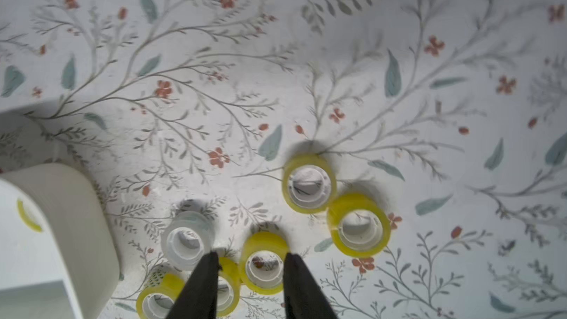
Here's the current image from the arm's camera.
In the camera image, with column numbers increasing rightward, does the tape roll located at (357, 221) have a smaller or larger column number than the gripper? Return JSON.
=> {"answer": "larger"}
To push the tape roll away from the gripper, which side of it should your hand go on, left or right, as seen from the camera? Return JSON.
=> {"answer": "left"}
